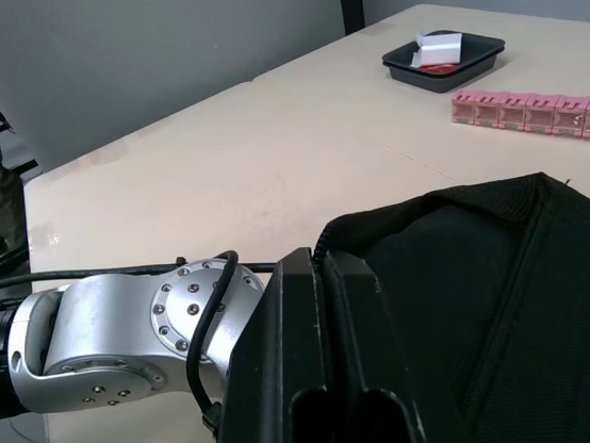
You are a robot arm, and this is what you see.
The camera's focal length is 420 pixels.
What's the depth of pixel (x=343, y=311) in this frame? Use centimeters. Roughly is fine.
~7cm
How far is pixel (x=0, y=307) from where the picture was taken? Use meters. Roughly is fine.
~0.21m
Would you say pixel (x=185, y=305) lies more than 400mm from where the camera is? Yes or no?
no
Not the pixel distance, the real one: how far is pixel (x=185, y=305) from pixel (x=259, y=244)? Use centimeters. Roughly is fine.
~18cm
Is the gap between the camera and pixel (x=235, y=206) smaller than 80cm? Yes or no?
yes
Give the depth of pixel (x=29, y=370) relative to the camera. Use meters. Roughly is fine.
~0.19m
